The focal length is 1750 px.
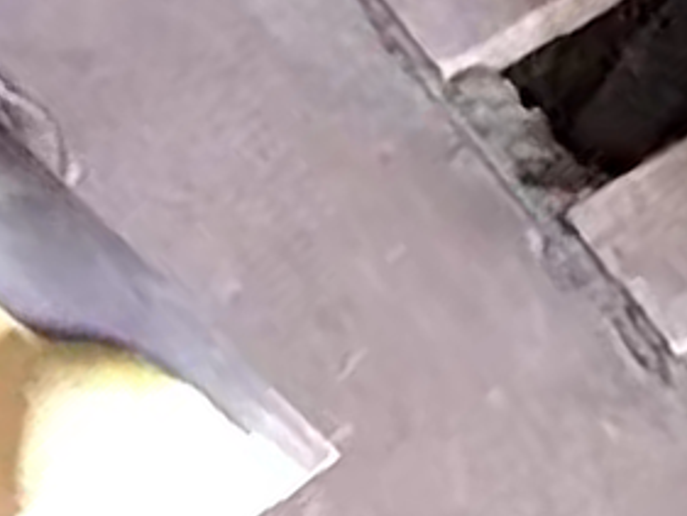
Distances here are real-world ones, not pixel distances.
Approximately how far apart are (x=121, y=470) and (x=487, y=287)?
691 millimetres

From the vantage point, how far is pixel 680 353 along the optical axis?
988 millimetres

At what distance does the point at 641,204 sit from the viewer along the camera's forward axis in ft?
3.343

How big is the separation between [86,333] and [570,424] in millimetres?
659

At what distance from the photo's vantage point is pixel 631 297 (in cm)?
99.3

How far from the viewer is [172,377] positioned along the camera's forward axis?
31.4 centimetres

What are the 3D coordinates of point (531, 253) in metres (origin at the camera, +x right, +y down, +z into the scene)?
(0.105, -0.003, 0.999)

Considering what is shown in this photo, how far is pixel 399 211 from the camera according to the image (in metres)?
1.013

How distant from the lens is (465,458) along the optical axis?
0.941m

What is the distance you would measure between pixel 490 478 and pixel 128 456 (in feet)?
2.107

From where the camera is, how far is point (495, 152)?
40.70 inches

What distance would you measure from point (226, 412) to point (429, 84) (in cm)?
75.1

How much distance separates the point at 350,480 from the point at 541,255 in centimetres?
17.6

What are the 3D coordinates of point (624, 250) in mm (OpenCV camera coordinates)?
(157, -4, 1007)

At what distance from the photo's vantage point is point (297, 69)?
3.445 ft

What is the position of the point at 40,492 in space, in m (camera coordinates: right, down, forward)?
(-0.053, 0.041, 0.304)

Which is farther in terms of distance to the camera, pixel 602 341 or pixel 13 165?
pixel 602 341

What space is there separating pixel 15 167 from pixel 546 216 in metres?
0.710

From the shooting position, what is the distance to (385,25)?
1.063 meters
